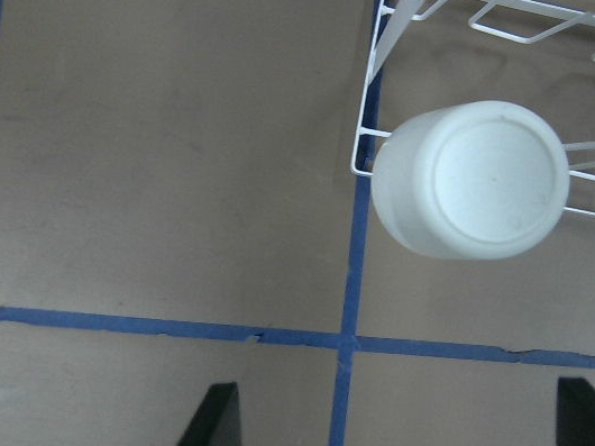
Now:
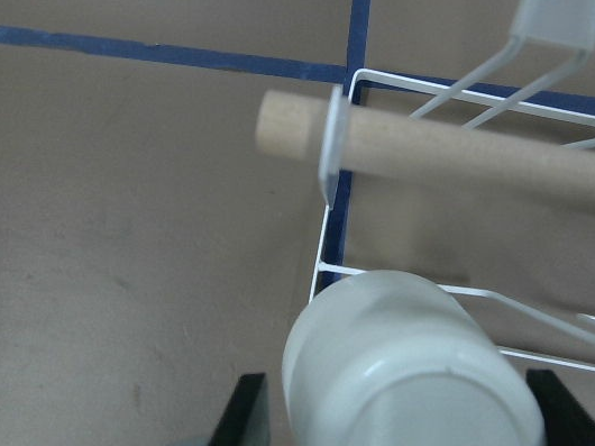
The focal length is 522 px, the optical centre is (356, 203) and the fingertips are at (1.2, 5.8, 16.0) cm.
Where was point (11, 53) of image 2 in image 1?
out of view
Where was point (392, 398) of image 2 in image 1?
[465, 138]
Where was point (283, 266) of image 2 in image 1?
[329, 132]
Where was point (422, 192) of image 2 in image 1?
[439, 72]
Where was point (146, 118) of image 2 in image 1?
[211, 7]
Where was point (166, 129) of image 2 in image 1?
[229, 17]
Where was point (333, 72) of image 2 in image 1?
out of view
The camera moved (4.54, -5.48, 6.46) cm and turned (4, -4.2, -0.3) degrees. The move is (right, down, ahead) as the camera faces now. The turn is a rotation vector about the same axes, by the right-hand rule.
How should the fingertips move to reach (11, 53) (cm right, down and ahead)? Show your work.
Match in image 1: out of view, so can't triangulate
Depth by eye ≈ 28.0 cm
Right of the camera = (x - centre x) · depth / focal length = (11 - 356) · 28.0 / 522 = -18.5 cm
Down from the camera = (y - centre y) · depth / focal length = (53 - 203) · 28.0 / 522 = -8.0 cm
Offset = (right, down, depth) - fingertips = (-18.5, -8.0, 28.0) - (1.2, 5.8, 16.0) = (-19.7, -13.8, 12.0) cm
Would closing now pinch that exact spot? no
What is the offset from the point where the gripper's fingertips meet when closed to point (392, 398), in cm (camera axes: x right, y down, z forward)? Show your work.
Match in image 1: (465, 138)
Lens distortion: small
Corrected for the turn = (465, 138) rotated by (-4, 4.2, 0.3) degrees = (505, 175)
Disparity in y = 175 - 398 = -223 px
Pixels from centre = 175 - 203 = -28 px
Depth = (focal length · move down - pixels from centre · move ahead) / disparity = (522 · (-5.48) - (-28) · 6.46) / (-223) = (-2860.56 - (-180.88)) / (-223) = -2679.68 / (-223) = 12.0 cm
Right of the camera = (x - centre x) · depth / focal length = (392 - 356) · 12.0 / 522 = 0.8 cm
Down from the camera = (y - centre y) · depth / focal length = (398 - 203) · 12.0 / 522 = 4.5 cm
Offset = (right, down, depth) - fingertips = (0.8, 4.5, 12.0) - (1.2, 5.8, 16.0) = (-0.4, -1.3, -4.0) cm
Would closing now pinch that exact spot? maybe
